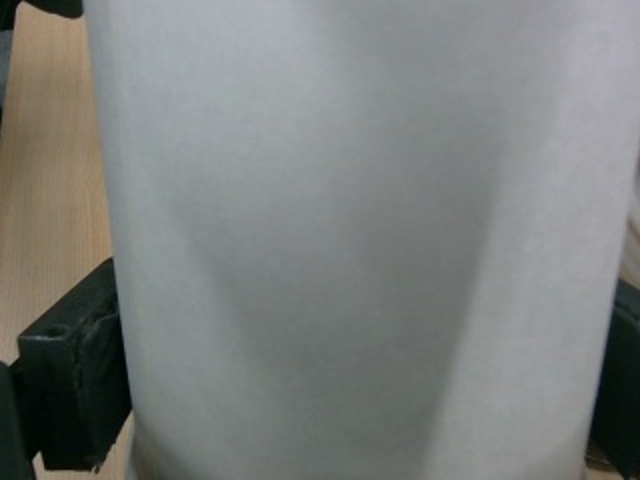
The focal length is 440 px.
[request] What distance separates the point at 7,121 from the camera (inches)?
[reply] 11 in
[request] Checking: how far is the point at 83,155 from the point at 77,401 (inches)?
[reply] 9 in
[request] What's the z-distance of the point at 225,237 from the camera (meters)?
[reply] 0.05 m
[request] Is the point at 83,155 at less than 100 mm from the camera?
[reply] no
